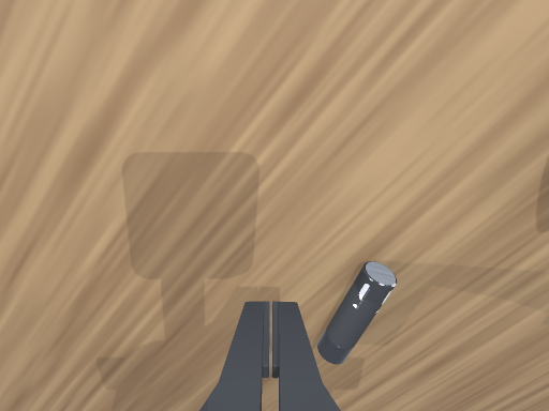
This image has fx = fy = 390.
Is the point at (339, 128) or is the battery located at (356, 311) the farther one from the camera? the battery located at (356, 311)
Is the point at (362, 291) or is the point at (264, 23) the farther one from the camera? the point at (362, 291)
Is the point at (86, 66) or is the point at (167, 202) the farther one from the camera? the point at (167, 202)
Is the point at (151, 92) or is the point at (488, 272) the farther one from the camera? the point at (488, 272)
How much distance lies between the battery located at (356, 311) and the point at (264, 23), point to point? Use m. roughly 0.112 m
